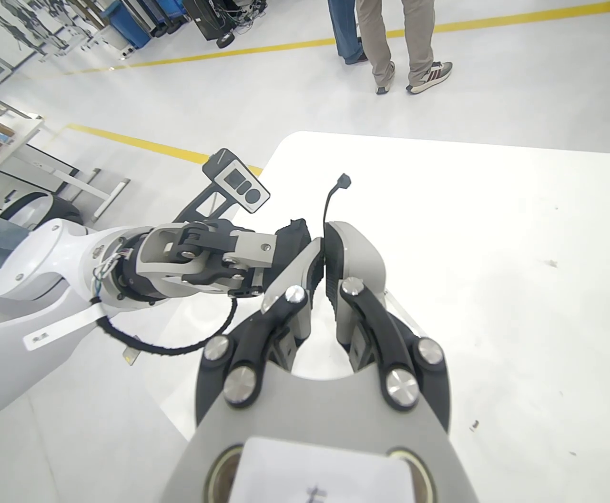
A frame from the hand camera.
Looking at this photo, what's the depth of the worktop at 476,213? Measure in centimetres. I'd say 32.1 centimetres.
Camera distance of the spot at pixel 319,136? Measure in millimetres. About 517 millimetres from the camera.
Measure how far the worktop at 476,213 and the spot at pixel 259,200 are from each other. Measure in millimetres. Looks like 315 millimetres.
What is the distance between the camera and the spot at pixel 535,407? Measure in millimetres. 218 millimetres, roughly.
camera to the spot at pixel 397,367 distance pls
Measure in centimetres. Around 6.1 centimetres.
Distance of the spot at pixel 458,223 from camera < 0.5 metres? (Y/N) Y
